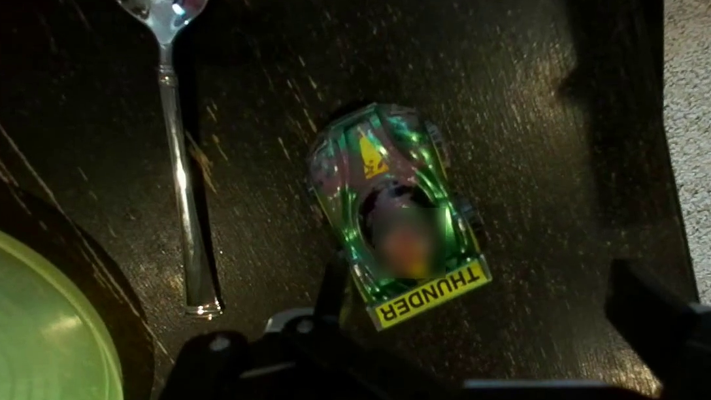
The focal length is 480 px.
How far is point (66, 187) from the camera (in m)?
0.206
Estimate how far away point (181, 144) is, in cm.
20.1
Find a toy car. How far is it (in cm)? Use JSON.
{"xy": [406, 228], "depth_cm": 17.9}
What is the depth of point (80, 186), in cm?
20.6
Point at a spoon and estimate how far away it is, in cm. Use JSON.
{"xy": [166, 2], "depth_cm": 17.5}
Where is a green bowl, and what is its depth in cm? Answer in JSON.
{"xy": [46, 393], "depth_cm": 23.3}
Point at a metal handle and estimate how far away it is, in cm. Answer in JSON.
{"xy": [203, 303], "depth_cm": 22.8}
